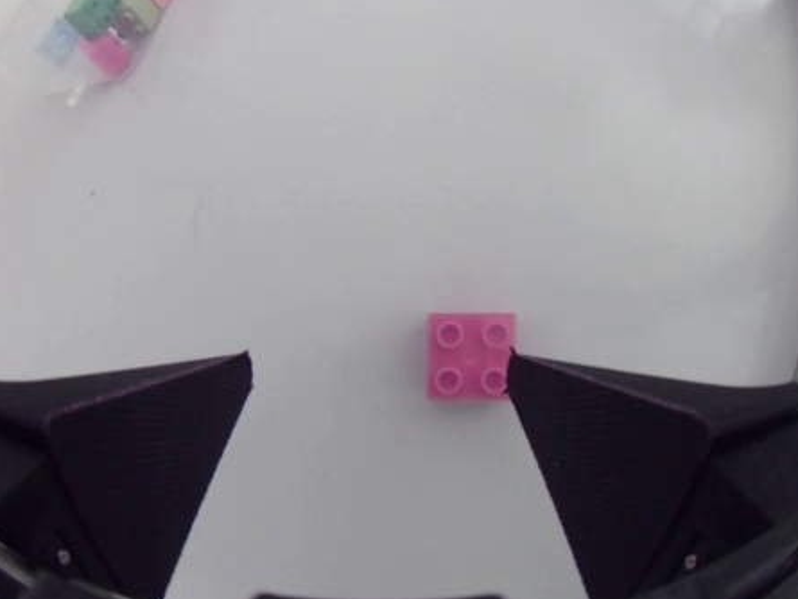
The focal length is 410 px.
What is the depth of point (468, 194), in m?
0.166
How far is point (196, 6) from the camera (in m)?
0.225
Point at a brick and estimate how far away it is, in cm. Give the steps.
Location: (470, 355)
Edge pixels: (469, 314), (469, 399)
Span in pixels = 399 - 314 = 85 px
Physical span ≈ 3.0 cm
Distance from the camera = focal length * physical span / span in pixels = 410 * 3.0 / 85 = 14.5 cm
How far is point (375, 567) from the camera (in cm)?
14.2
